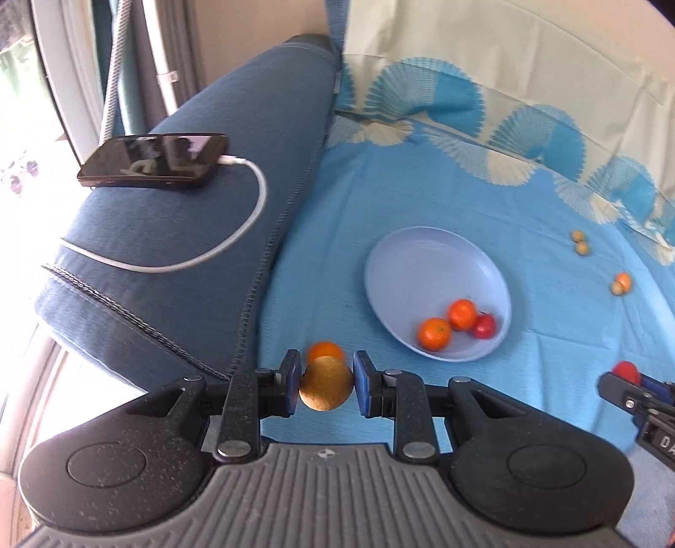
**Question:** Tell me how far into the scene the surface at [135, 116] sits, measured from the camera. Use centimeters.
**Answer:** 59.3

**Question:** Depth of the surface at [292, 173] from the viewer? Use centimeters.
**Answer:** 39.9

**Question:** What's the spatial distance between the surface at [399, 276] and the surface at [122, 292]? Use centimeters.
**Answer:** 31.0

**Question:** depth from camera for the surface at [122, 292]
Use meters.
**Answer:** 0.189

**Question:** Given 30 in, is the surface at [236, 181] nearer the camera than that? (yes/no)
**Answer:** yes

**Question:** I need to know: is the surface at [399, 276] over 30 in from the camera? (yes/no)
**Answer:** no

